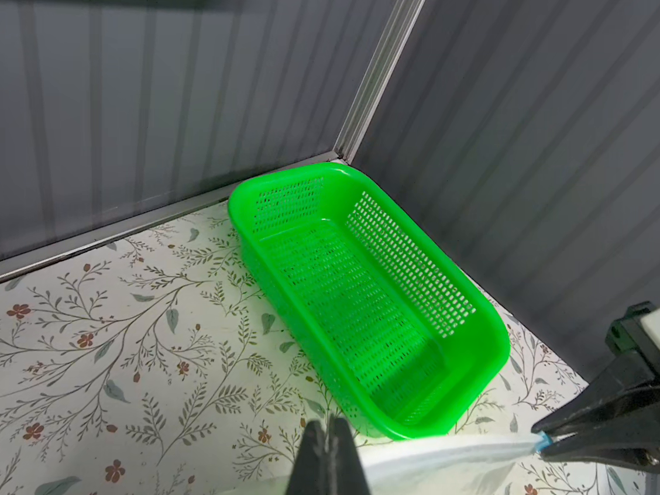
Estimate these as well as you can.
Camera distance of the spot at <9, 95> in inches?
14.1
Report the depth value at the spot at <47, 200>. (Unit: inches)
18.2
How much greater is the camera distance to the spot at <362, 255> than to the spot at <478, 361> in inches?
5.6
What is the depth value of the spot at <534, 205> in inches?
27.2
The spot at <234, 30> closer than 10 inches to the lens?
no
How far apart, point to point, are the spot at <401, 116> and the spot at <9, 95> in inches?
24.9
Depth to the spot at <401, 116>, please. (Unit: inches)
31.1
